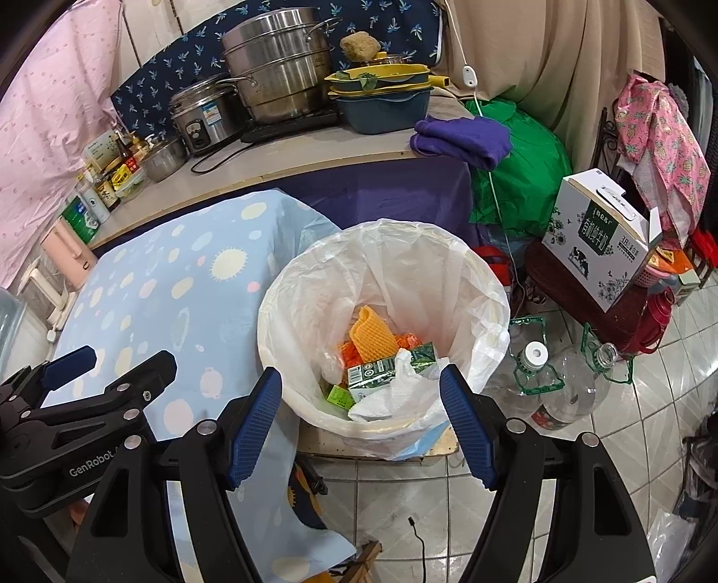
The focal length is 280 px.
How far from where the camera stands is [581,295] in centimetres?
53.4

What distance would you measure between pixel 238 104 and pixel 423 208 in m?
0.700

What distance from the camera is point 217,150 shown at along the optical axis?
28.29 inches

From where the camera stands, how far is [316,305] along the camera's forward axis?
1.229 feet

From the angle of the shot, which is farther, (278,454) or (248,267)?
(248,267)

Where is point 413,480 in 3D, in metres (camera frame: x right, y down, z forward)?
(0.173, 0.584, 0.759)

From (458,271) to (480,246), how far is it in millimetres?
517

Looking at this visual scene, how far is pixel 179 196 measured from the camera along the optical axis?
21.91 inches

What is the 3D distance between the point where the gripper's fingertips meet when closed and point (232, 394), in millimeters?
211

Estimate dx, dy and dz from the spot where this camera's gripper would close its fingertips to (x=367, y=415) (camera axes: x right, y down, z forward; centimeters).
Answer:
(0.6, 10.0, 18.2)

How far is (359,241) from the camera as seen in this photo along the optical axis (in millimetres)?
339

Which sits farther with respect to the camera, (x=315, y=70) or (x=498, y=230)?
(x=498, y=230)

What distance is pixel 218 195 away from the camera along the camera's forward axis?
0.529 m

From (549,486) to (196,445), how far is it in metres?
1.067

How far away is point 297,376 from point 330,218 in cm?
47.9

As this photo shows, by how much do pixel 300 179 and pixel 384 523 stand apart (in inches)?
40.38

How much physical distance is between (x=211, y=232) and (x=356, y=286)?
0.972 ft

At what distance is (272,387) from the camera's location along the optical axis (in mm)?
105

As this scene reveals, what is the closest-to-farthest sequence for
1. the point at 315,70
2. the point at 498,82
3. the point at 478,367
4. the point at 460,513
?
the point at 478,367
the point at 315,70
the point at 498,82
the point at 460,513

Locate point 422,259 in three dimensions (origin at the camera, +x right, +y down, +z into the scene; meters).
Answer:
(0.078, -0.053, 0.343)

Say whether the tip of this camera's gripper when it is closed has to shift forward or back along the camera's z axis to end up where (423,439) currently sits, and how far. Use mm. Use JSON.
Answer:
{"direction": "forward", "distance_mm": 151}

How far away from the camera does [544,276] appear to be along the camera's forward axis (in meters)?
0.618

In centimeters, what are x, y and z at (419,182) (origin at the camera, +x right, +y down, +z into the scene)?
(13.9, -28.0, 60.5)

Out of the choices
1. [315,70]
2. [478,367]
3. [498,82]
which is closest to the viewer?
[478,367]

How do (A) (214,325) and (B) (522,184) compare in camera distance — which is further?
(B) (522,184)

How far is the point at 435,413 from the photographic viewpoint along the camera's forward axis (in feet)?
0.624

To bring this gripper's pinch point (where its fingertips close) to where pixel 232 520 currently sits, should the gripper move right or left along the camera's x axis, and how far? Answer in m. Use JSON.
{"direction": "left", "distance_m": 0.032}
